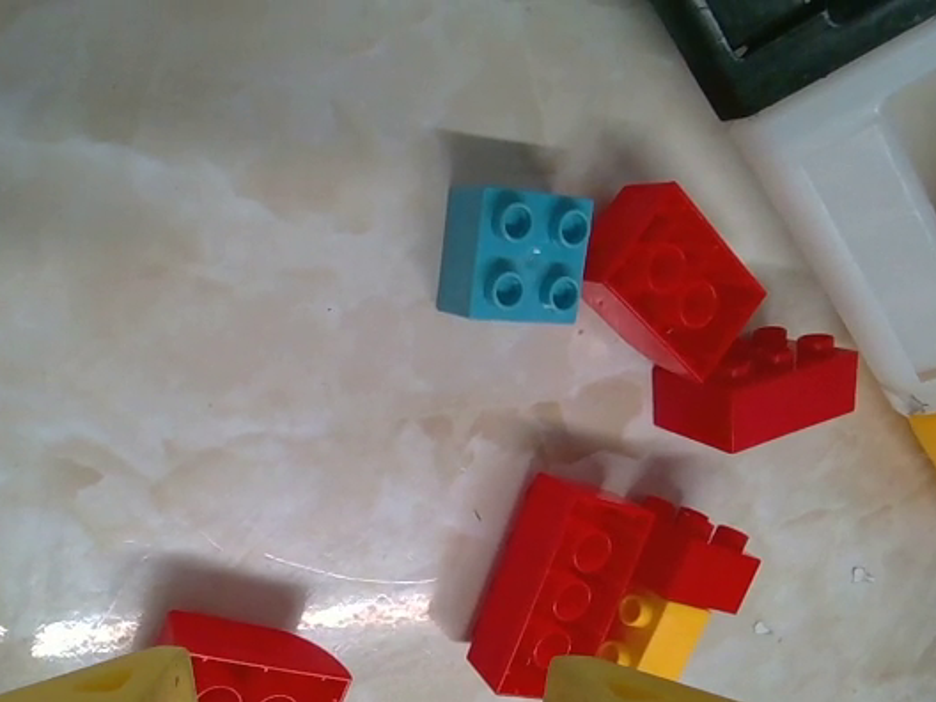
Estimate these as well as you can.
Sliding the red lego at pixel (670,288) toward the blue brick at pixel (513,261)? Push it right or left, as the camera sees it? left
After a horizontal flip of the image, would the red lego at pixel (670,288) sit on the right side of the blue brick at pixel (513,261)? no
